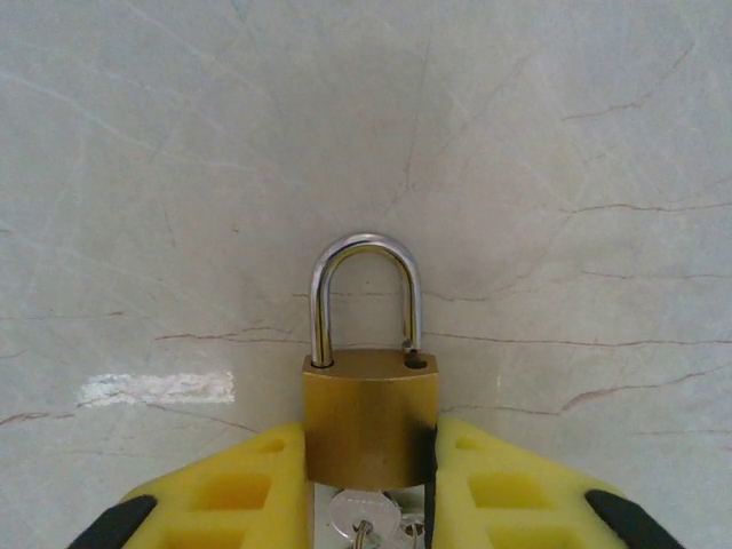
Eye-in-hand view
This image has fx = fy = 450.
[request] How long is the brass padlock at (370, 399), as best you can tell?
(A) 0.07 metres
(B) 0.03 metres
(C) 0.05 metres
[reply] (C)
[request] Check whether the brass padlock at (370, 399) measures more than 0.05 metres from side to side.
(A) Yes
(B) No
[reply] (B)
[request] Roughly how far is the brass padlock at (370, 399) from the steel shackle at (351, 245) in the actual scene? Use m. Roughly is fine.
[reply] 0.03 metres
